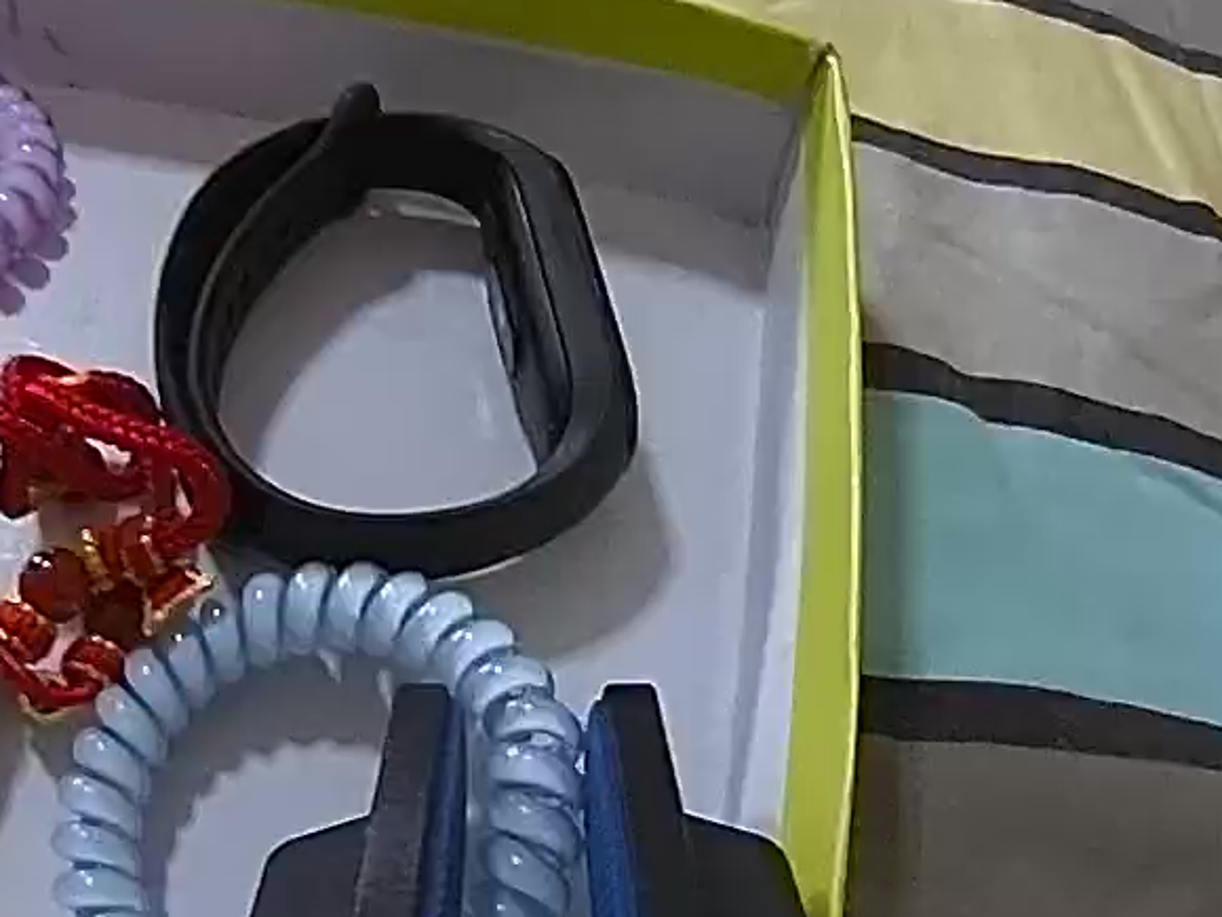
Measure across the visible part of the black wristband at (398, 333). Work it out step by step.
Actual size ≈ 5.3 cm
Opposite edges: (165, 409), (600, 268)
Apparent size = √((600 − 165)² + (409 − 268)²) = 457 px
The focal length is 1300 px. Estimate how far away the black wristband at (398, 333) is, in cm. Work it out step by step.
Distance from the camera = focal length × actual size ÷ apparent size = 1300 × 5.3 ÷ 457 = 15.1 cm
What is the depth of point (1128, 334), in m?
0.19
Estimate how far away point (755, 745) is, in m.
0.13
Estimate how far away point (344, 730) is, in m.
0.14
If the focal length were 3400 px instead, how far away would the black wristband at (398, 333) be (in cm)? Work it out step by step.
Distance from the camera = focal length × actual size ÷ apparent size = 3400 × 5.3 ÷ 457 = 39.4 cm
